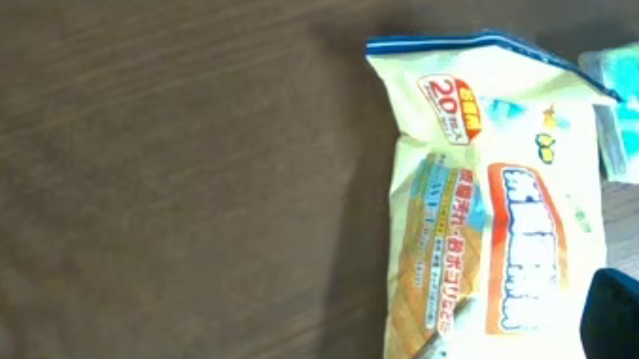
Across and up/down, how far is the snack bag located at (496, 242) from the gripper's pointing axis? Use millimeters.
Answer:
Right by 101 mm and down by 123 mm.
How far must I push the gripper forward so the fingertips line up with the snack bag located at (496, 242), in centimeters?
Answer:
16.1 cm.
